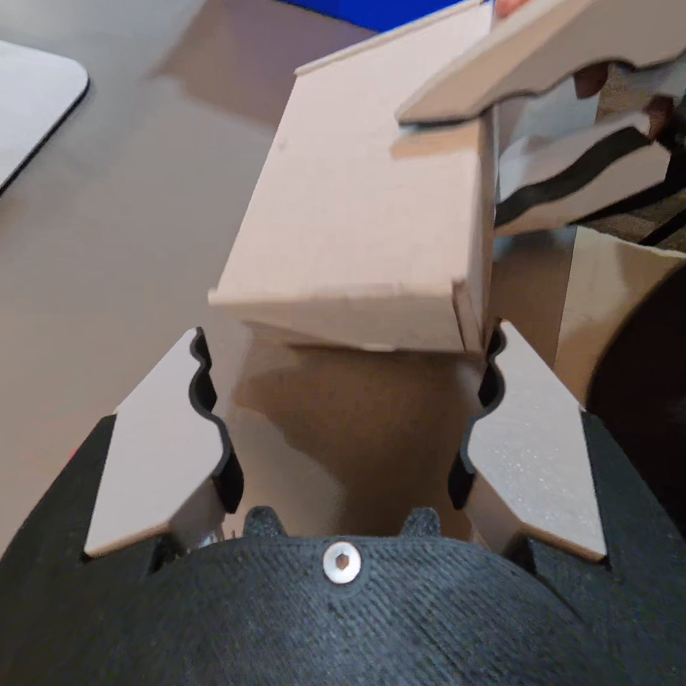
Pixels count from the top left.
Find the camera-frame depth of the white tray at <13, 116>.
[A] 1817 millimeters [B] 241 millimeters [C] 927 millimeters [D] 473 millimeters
B
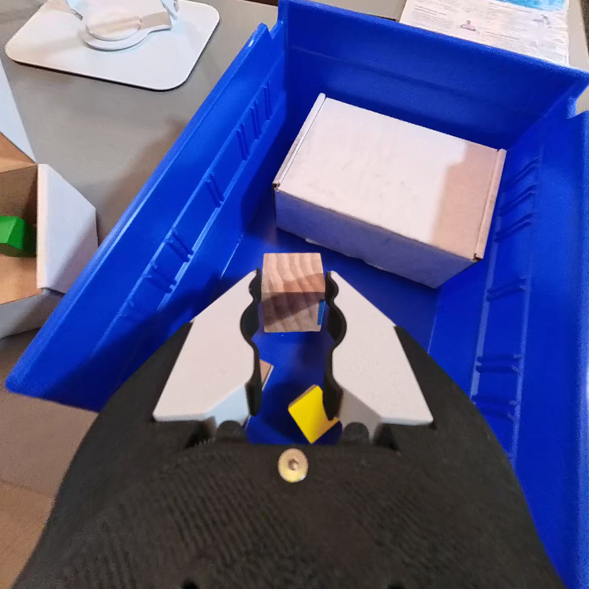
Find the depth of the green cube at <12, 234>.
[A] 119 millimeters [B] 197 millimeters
B
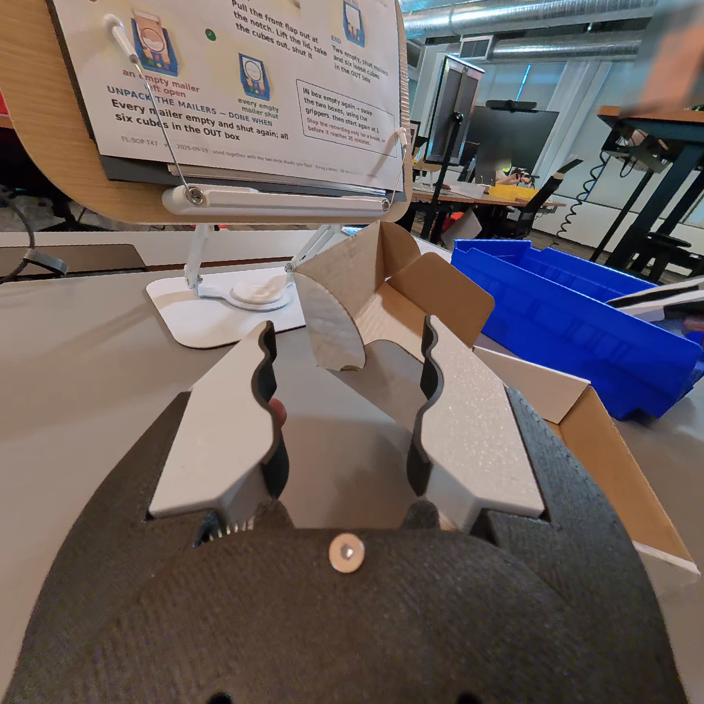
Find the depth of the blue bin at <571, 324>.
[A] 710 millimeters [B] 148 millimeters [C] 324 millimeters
C
